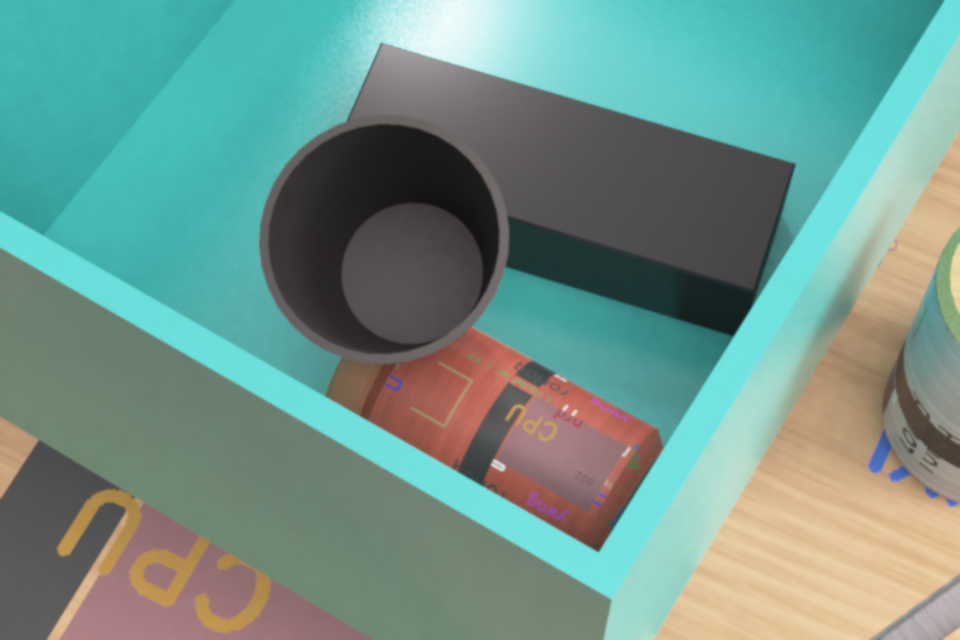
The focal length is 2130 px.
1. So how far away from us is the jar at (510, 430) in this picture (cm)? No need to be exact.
75
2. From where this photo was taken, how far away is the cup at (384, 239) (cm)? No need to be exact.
76
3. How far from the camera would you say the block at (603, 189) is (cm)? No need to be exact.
82
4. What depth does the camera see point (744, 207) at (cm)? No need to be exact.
81
